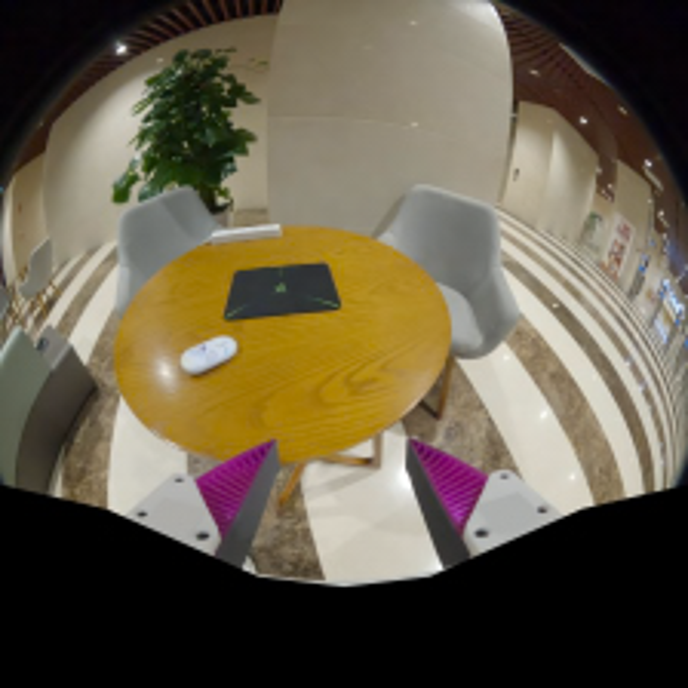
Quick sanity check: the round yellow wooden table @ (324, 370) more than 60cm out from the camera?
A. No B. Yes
A. No
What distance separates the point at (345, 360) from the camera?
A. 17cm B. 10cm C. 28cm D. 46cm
D. 46cm
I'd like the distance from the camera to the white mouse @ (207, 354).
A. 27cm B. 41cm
B. 41cm
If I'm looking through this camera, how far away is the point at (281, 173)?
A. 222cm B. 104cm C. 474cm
B. 104cm
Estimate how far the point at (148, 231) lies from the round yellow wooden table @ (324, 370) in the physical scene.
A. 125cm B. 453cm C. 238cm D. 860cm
A. 125cm
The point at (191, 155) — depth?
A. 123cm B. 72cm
A. 123cm
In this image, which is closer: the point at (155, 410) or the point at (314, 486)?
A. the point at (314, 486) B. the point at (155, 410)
B. the point at (155, 410)
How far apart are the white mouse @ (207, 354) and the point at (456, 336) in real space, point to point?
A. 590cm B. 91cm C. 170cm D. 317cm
B. 91cm
